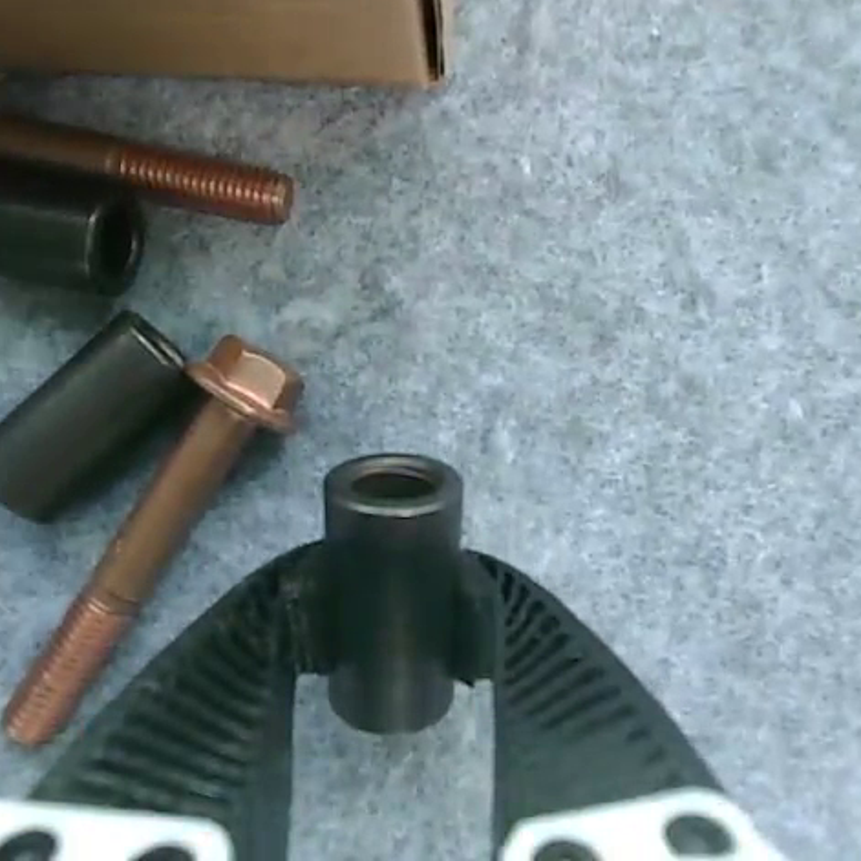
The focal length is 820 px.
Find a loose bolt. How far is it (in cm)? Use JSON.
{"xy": [156, 531], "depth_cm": 13.4}
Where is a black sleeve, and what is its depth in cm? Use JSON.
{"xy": [390, 525], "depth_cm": 10.2}
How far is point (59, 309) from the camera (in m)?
0.150
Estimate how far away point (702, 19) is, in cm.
14.6
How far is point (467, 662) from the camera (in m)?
0.112
